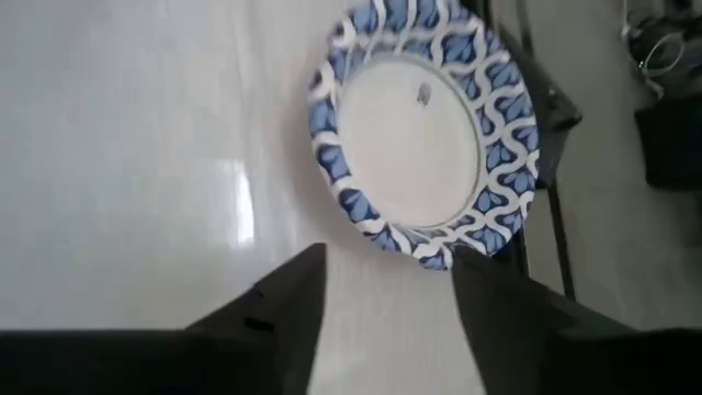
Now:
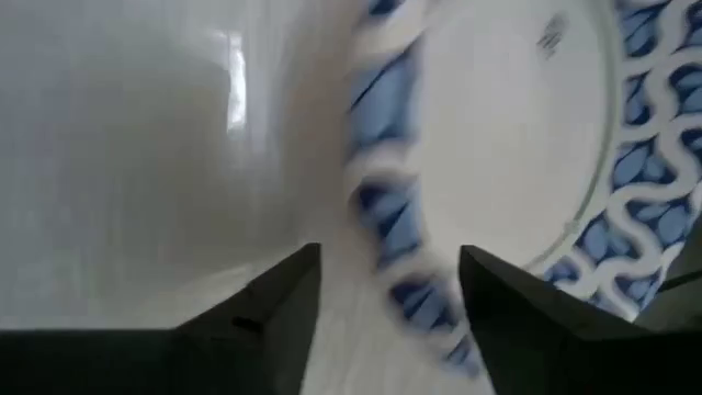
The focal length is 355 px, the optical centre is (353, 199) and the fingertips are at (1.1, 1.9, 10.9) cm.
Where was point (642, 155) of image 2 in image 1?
[497, 149]
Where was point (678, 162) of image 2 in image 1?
[515, 149]
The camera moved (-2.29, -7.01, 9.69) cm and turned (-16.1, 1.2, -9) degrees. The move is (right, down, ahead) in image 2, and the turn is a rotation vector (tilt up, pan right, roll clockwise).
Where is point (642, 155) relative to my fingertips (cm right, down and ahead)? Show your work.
Match in image 1: (497, 149)
Lens distortion: small
Without the rotation = (497, 149) rotated by (16.1, -1.2, 9) degrees = (513, 67)
Shift in x = 513 − 642 = -129 px
Pixels from centre = 513 − 353 = 160 px
Depth = (focal length × move right − pixels from centre × move ahead) ÷ shift = (355 × (-2.29) − 160 × 9.69) ÷ (-129) = (-812.95 − 1550.4) ÷ (-129) = -2363.35 ÷ (-129) = 18.3 cm
Right of the camera ≈ 15.1 cm
Down from the camera ≈ -2.3 cm
From the fingertips = (right, down, depth) − fingertips = (15.1, -2.3, 18.3) − (1.1, 1.9, 10.9) = (14.0, -4.2, 7.4) cm
Between the fingers? no
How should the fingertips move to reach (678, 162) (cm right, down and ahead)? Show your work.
Match in image 1: (515, 149)
Lens distortion: small
Without the rotation = (515, 149) rotated by (16.1, -1.2, 9) degrees = (532, 70)
Shift in x = 532 − 678 = -146 px
Pixels from centre = 532 − 353 = 179 px
Depth = (focal length × move right − pixels from centre × move ahead) ÷ shift = (355 × (-2.29) − 179 × 9.69) ÷ (-146) = (-812.95 − 1734.51) ÷ (-146) = -2547.46 ÷ (-146) = 17.4 cm
Right of the camera ≈ 16.1 cm
Down from the camera ≈ -1.8 cm
From the fingertips = (right, down, depth) − fingertips = (16.1, -1.8, 17.4) − (1.1, 1.9, 10.9) = (15.0, -3.7, 6.5) cm
Between the fingers? no
